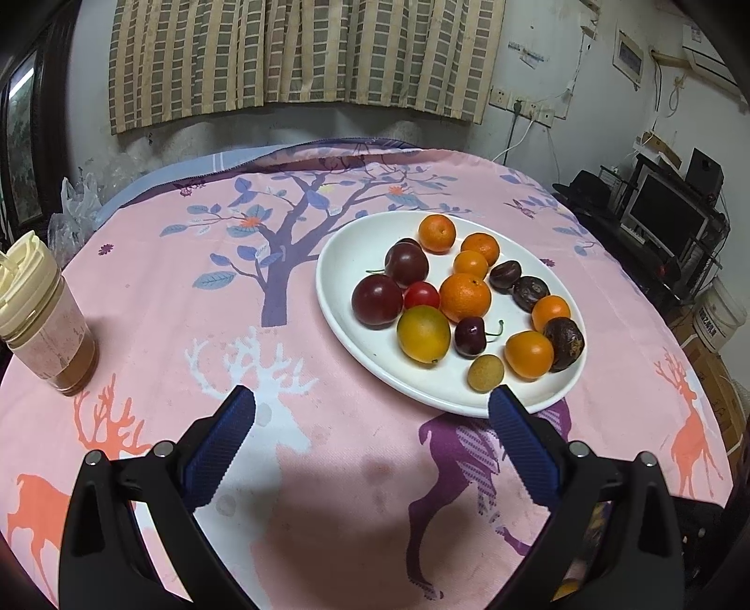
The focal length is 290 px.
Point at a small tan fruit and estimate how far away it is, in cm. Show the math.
Position in the image: (486, 372)
Edge pixels: (470, 388), (500, 358)
Size in the image = sqrt((500 - 470)^2 + (388 - 358)^2) = 42 px
Real size: about 2.9 cm
Depth = focal length * real size / size in the image = 290 * 2.9 / 42 = 20.0 cm
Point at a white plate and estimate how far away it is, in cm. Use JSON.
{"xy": [341, 263], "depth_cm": 25.9}
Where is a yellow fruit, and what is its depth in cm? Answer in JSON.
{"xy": [423, 333], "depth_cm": 18.9}
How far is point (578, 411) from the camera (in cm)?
19.2
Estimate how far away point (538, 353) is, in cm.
19.0
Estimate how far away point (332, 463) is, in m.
0.16
